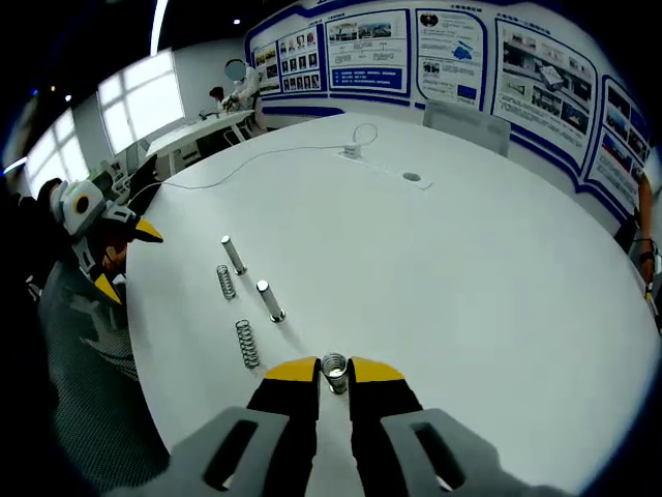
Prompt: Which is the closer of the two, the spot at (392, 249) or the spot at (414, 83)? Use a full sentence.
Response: Of the spot at (414, 83) and the spot at (392, 249), the one nearer the lens is the spot at (392, 249).

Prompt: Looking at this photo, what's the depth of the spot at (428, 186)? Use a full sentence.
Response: In this image, the depth of the spot at (428, 186) is roughly 41.0 centimetres.

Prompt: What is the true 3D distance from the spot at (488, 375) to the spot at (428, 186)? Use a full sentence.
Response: The vector from the spot at (488, 375) to the spot at (428, 186) has a length of 36.9 centimetres.

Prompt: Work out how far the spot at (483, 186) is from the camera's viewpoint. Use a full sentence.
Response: The spot at (483, 186) is at a depth of 42.3 centimetres.

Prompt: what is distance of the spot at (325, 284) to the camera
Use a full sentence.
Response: The spot at (325, 284) is at a depth of 25.6 centimetres.

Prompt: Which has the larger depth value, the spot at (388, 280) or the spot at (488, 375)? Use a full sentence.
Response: Of the spot at (388, 280) and the spot at (488, 375), the one farther from the camera is the spot at (388, 280).

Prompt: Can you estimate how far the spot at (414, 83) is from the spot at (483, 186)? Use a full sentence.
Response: In the real scene, the spot at (483, 186) and the spot at (414, 83) are separated by 196.3 centimetres, point to point.

